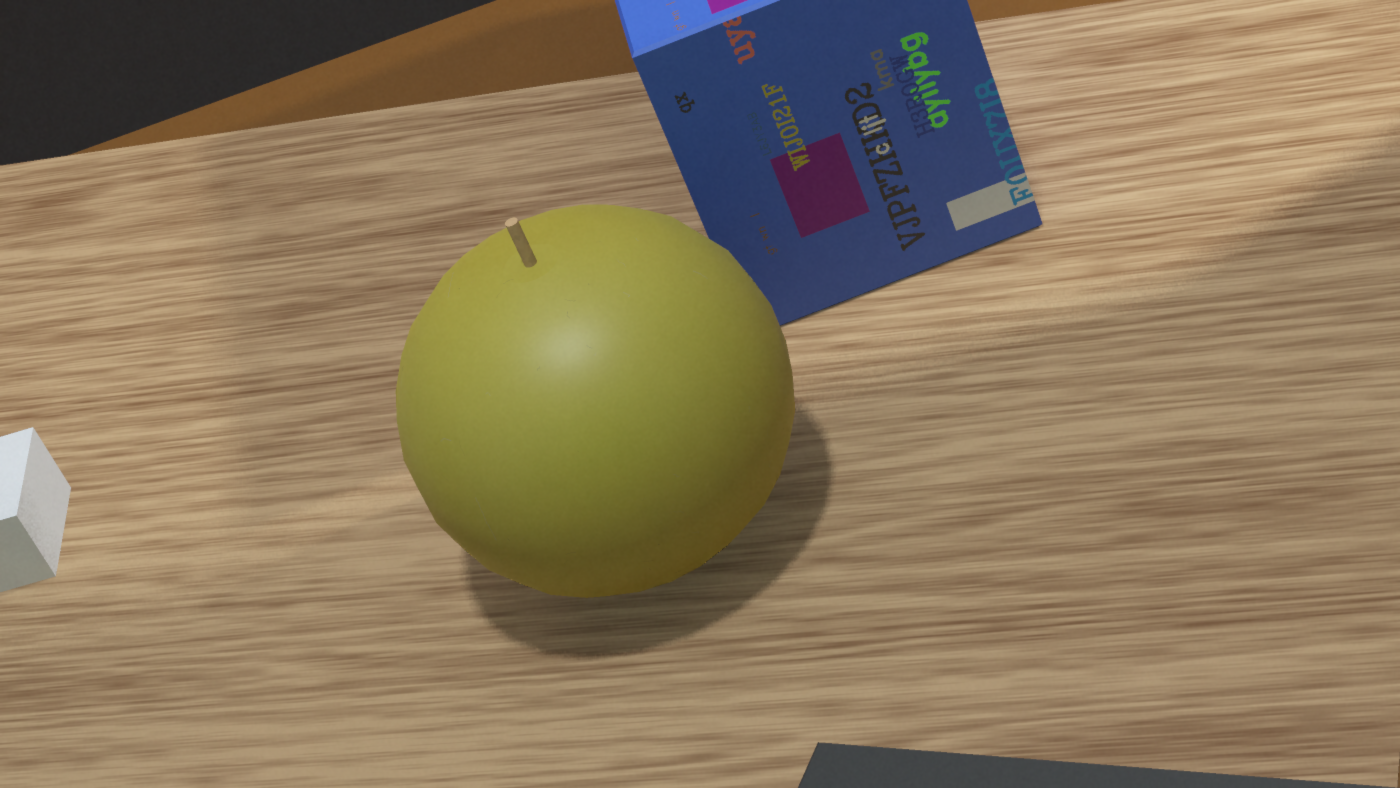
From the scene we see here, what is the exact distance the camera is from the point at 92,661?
667 millimetres

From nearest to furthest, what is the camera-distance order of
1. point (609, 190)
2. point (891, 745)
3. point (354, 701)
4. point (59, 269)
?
point (891, 745)
point (354, 701)
point (609, 190)
point (59, 269)

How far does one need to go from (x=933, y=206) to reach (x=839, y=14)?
52 mm

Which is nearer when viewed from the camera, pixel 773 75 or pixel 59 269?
pixel 773 75

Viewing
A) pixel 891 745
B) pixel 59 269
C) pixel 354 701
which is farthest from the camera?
pixel 59 269

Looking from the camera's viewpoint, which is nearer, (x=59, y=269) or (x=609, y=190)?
(x=609, y=190)

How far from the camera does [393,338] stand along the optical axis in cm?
71.8

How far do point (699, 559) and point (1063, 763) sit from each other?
0.142 m

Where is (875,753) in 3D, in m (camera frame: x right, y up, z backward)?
(0.027, -0.055, -0.490)

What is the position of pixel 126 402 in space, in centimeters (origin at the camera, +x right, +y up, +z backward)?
(-13.2, -0.2, -73.4)

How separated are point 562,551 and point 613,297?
0.159 ft

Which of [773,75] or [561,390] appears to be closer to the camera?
[561,390]

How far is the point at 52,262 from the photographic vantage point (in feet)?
2.590

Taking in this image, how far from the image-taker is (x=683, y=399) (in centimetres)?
58.3

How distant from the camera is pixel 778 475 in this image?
0.616m

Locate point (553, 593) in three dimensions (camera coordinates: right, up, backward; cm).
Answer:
(-2.8, -3.8, -61.2)

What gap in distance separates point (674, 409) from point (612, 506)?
0.070 feet

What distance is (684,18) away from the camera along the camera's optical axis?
63.1 cm

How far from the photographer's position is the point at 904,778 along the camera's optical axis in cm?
48.4

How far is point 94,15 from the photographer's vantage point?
90.69 inches

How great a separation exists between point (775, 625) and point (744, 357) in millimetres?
53

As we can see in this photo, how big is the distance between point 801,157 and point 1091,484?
9.5 centimetres

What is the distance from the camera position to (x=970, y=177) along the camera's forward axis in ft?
2.163
